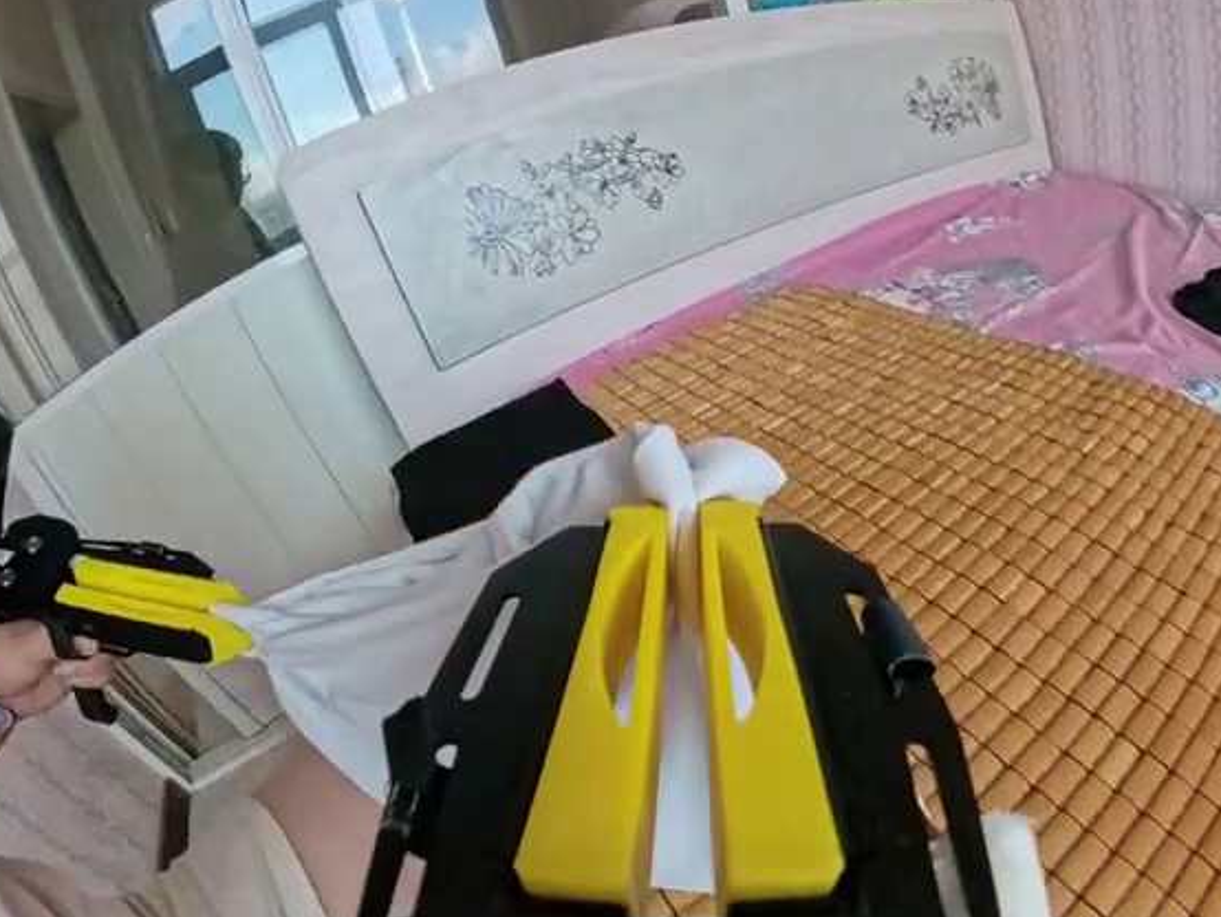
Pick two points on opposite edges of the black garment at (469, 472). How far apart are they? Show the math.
Physical size: about 31.7 cm
Edges: (398, 507), (593, 412)
Size in the image = sqrt((593 - 398)^2 + (507 - 412)^2) = 217 px
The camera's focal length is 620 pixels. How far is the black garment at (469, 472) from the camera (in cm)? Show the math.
Distance = focal length * physical size / size in the image = 620 * 31.7 / 217 = 90.6 cm
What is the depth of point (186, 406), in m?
0.95
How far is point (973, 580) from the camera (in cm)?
53.3
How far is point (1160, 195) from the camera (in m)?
1.25
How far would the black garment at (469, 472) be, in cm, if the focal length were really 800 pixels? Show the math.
Distance = focal length * physical size / size in the image = 800 * 31.7 / 217 = 116.9 cm
